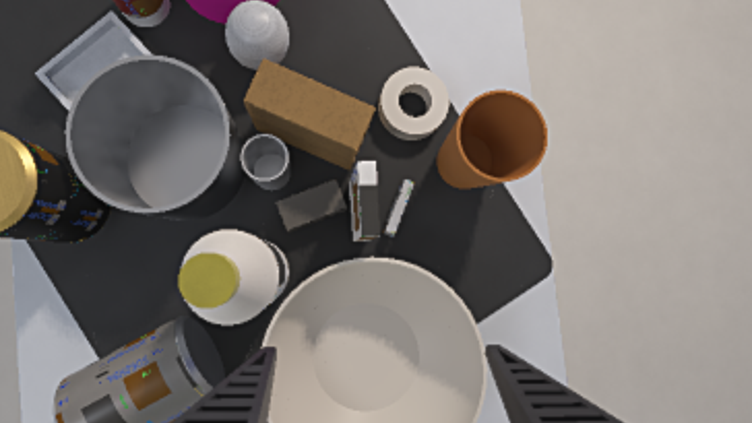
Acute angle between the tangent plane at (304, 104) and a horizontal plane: 0°
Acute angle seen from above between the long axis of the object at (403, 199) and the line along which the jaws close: 68°
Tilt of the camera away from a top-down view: 11°
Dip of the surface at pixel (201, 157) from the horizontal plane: 0°
